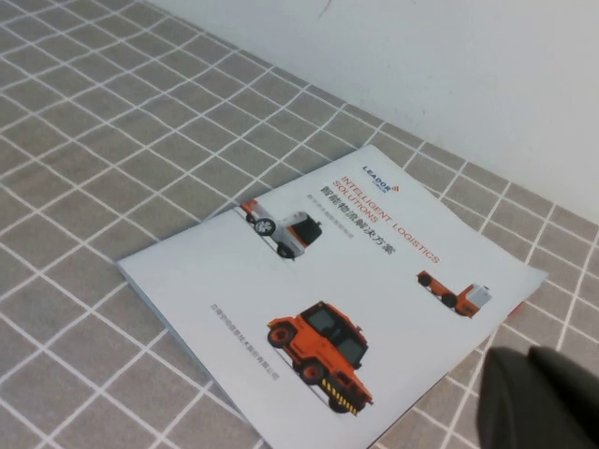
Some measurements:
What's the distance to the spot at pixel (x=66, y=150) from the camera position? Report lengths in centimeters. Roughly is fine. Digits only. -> 48
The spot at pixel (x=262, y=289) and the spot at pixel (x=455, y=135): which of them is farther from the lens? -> spot at pixel (x=455, y=135)
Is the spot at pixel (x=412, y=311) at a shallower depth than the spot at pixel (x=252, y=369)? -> No.
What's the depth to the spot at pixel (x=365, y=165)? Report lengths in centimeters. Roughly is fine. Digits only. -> 55
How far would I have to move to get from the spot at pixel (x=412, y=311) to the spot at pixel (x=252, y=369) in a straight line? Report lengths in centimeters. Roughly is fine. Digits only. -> 14
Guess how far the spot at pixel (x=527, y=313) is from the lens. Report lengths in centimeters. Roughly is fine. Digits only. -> 46
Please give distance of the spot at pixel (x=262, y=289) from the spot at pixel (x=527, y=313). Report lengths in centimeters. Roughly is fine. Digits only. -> 22
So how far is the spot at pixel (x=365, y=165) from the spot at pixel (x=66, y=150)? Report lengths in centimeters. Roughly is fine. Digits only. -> 27
